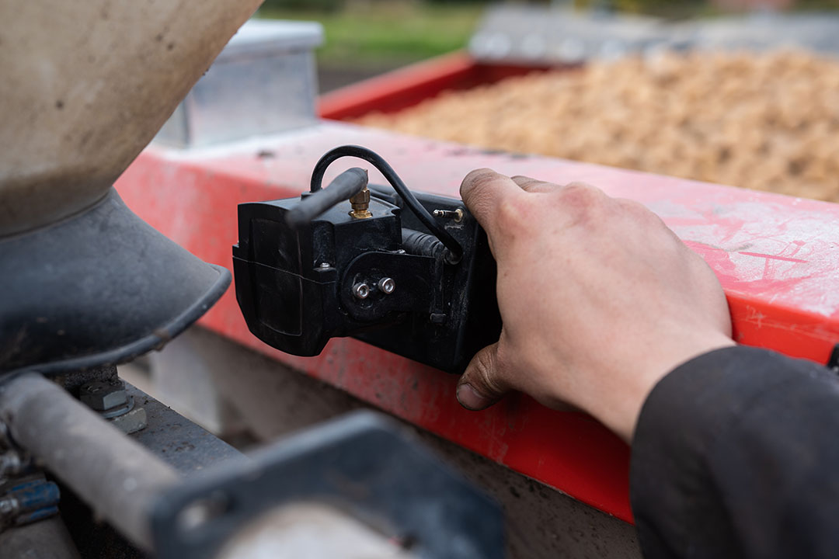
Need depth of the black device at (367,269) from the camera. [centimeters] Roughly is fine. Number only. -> 53
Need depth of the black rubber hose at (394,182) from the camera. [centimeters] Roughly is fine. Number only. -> 55
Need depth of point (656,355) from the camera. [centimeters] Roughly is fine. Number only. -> 47
